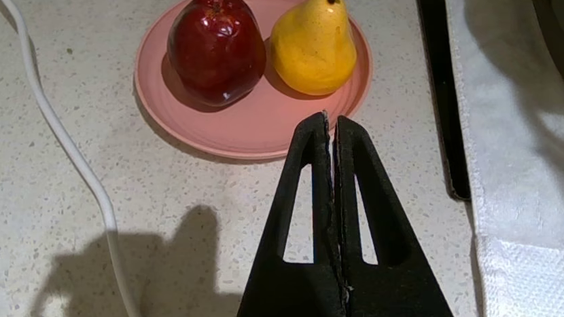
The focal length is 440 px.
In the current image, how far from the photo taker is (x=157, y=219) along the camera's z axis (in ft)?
0.979

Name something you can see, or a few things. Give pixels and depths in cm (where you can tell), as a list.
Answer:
- pink plate (253,124): 33.8 cm
- white cable (63,138)
- red apple (215,45): 28.8 cm
- yellow pear (314,44): 31.5 cm

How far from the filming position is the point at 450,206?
0.309 meters

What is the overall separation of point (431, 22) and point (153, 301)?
33.3cm

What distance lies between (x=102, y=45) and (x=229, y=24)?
0.151 metres

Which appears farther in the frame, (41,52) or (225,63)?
(41,52)

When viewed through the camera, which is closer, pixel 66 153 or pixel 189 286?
pixel 189 286

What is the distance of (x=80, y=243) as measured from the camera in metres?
0.289

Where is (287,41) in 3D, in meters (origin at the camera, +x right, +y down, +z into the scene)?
(0.003, -0.087, 0.326)

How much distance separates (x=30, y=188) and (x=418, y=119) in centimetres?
29.3

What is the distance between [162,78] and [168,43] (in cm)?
4.8

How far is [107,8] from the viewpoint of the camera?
40.1cm

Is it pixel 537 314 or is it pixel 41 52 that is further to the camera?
pixel 41 52

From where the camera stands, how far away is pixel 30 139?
12.94 inches

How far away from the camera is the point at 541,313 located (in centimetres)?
27.1

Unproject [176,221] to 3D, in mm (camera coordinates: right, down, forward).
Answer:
(-72, 43, 298)

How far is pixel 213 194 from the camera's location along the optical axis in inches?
12.16

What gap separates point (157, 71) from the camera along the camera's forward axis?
0.348 m
